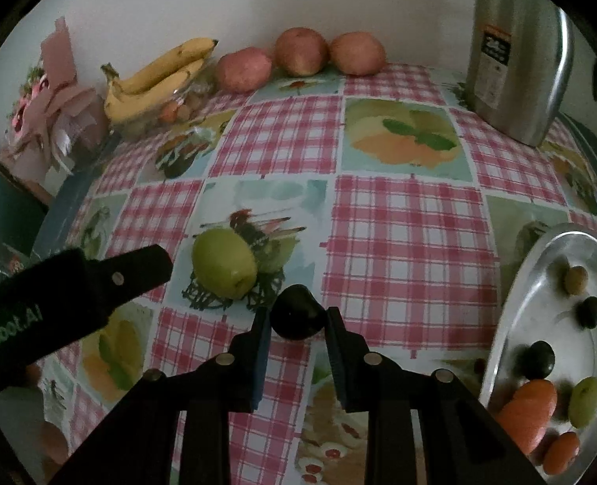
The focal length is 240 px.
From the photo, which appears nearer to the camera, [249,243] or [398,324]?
[398,324]

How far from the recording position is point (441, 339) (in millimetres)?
115

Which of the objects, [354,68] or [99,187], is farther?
[99,187]

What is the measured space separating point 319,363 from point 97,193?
1.284ft

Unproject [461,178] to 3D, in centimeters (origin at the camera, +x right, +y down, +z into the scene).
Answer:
(13.1, -5.3, 15.7)

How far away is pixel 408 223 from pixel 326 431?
14.2cm

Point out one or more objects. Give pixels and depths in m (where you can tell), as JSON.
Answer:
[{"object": "checked tablecloth", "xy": [409, 257], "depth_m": 0.142}, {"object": "plain white wall", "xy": [406, 17]}, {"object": "steel flask", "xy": [520, 64]}]

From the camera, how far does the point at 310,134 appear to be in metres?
0.21

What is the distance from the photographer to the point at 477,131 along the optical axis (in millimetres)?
176

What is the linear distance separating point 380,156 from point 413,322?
13.0cm

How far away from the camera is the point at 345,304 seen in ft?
0.45

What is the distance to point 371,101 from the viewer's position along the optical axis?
218 mm

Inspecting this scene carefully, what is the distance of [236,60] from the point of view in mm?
242

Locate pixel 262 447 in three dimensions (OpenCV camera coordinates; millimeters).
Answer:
(-22, 125, 106)

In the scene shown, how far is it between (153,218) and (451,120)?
0.32 metres

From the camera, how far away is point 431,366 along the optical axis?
110mm

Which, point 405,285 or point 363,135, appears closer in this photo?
point 405,285

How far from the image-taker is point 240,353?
82 millimetres
